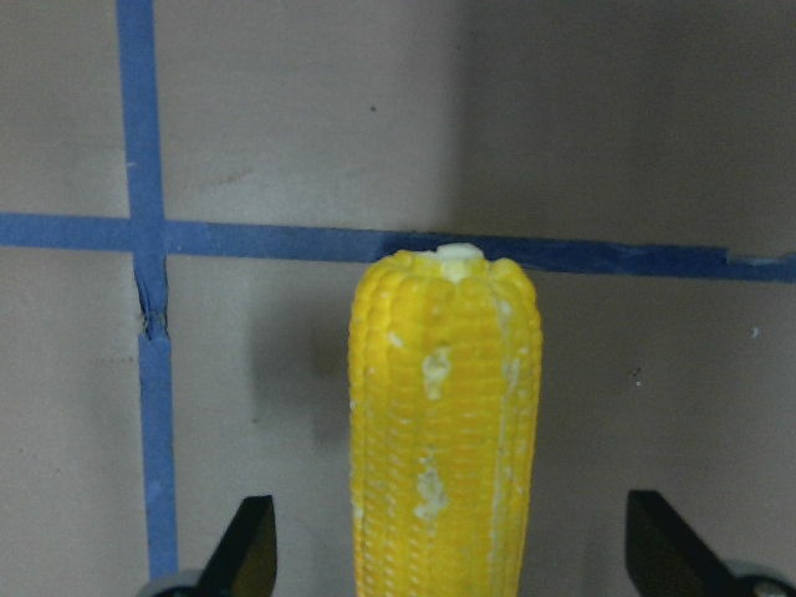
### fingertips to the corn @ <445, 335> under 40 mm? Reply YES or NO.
NO

